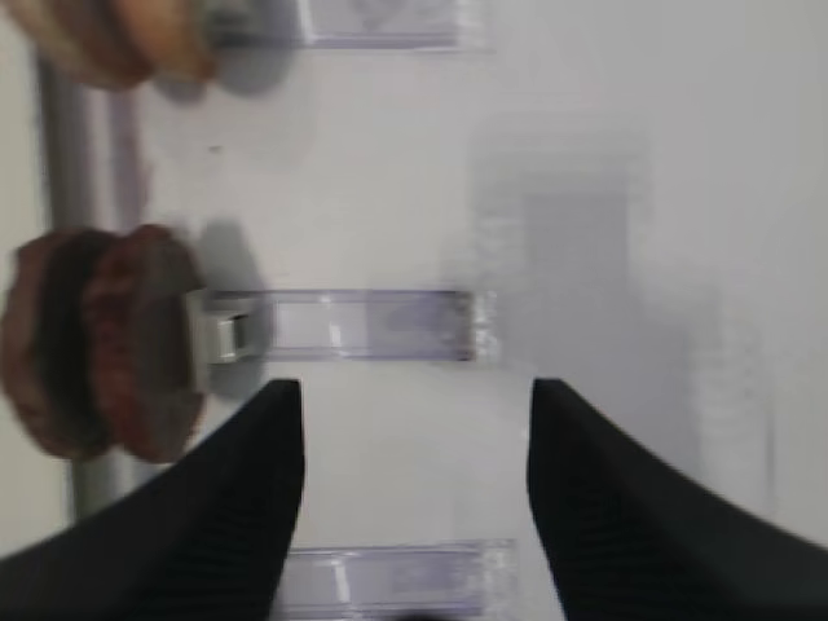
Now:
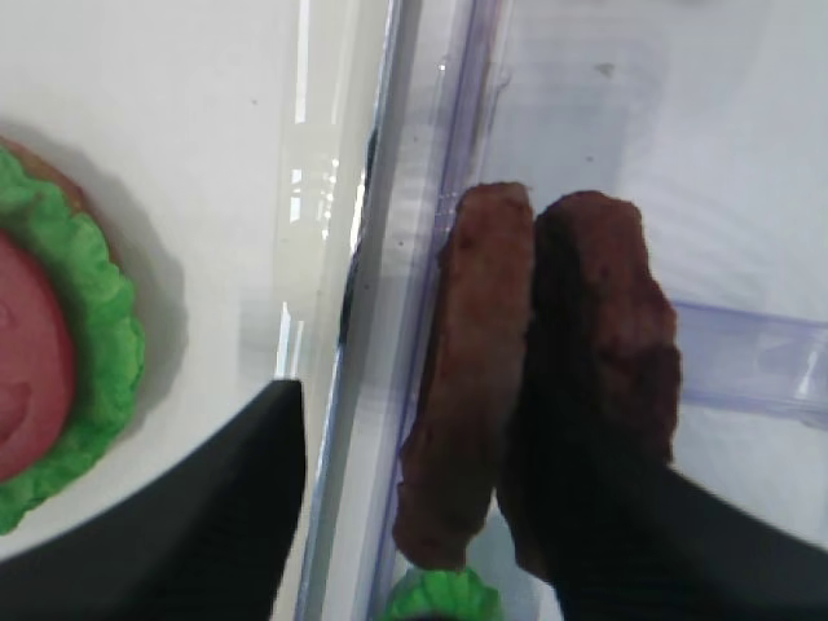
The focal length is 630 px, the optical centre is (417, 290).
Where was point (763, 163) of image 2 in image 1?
[341, 192]
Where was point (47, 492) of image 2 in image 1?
out of view
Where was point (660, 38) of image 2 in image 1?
[248, 127]
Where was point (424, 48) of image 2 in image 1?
[96, 158]
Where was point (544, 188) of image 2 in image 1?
[195, 232]
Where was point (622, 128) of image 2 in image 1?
[238, 186]
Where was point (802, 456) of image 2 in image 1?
[431, 390]
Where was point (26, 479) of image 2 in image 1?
out of view
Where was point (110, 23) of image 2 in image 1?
out of view
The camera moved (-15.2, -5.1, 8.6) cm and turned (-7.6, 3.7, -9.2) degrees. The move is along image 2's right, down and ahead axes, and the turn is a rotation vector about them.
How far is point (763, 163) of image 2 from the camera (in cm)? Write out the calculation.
Same point in image 1: (341, 192)
Lens distortion: small
Corrected for the turn = (341, 192) rotated by (7.6, -3.7, 9.2) degrees = (321, 88)
Disparity in x = 321 − 763 = -442 px
Pixels from centre = 321 − 417 = -96 px
Depth = (focal length × move right − pixels from centre × move ahead) / disparity = (630 × (-15.2) − (-96) × 8.6) / (-442) = (-9576 − (-825.6)) / (-442) = -8750.4 / (-442) = 19.8 cm
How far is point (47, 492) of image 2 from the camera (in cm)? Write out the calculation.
Same point in image 1: out of view, so can't triangulate
Estimated depth ≈ 17.9 cm
